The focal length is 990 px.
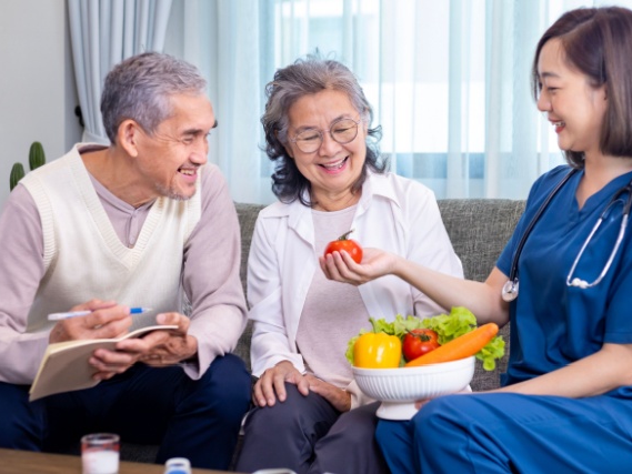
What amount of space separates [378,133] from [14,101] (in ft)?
6.50

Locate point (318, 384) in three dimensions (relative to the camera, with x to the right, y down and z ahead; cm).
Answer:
(1, 34, 231)

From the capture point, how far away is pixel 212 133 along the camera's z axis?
3.97 meters

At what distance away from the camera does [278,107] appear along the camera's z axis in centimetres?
251

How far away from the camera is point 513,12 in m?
3.31

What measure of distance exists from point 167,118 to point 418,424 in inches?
36.8

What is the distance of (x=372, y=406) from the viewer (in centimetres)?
222

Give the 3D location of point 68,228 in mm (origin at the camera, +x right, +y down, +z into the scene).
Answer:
(-566, -20, 2291)

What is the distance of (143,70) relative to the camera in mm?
2275

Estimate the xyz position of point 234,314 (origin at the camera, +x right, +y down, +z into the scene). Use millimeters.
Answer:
(-193, 185, 2377)

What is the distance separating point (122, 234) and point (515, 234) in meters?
0.92

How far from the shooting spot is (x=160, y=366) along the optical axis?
7.66 ft

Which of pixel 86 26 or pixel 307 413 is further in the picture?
pixel 86 26

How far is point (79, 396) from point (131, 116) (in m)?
0.65

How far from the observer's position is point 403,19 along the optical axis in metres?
3.54

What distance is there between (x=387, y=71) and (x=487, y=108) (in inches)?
16.0

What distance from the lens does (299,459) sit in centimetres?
216

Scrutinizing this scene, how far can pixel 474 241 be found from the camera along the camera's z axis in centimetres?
274

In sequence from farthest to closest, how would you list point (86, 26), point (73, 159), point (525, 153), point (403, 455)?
1. point (86, 26)
2. point (525, 153)
3. point (73, 159)
4. point (403, 455)

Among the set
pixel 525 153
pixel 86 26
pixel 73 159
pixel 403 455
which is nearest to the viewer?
pixel 403 455

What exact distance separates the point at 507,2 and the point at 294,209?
1247mm

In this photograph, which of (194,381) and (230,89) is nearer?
(194,381)

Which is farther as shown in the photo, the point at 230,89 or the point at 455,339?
the point at 230,89
